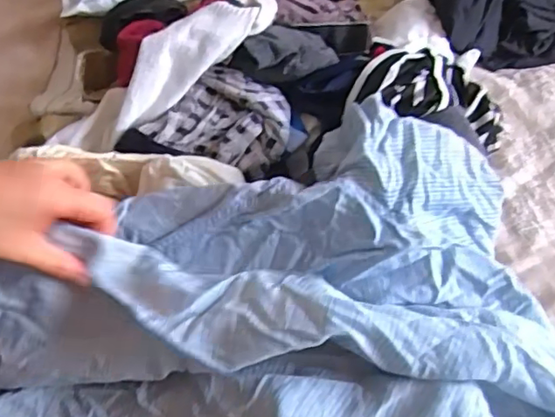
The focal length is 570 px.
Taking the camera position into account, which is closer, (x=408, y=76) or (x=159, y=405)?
(x=159, y=405)

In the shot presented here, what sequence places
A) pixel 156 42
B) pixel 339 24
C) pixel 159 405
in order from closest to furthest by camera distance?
1. pixel 159 405
2. pixel 156 42
3. pixel 339 24

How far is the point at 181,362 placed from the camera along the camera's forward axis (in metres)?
0.373

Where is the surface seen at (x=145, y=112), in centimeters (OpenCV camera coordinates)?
(-11.5, -8.4, 49.5)

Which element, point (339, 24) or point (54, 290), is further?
point (339, 24)

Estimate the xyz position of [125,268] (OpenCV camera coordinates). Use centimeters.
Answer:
(-10.9, 4.3, 41.1)

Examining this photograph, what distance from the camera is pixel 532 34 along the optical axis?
0.597 m

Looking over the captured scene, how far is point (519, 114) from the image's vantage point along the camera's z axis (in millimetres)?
566

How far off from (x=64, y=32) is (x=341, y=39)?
13.01 inches

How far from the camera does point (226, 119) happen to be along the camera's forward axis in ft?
1.635

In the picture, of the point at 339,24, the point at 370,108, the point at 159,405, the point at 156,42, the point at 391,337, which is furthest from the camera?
the point at 339,24

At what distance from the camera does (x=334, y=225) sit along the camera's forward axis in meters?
0.405

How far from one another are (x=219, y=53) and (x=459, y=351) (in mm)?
311

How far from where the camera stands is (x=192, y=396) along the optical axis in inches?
14.95

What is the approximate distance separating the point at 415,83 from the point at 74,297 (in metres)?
0.325

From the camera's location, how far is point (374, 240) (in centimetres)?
38.8

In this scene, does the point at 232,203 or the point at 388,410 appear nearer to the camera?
the point at 388,410

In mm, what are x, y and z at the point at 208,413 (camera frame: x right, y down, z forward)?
(-43, 129, 366)

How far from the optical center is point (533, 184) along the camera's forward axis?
1.723 ft

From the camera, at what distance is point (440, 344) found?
0.334m

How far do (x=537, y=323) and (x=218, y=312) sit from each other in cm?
21.0

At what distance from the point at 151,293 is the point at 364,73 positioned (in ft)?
0.835

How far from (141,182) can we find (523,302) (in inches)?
11.80
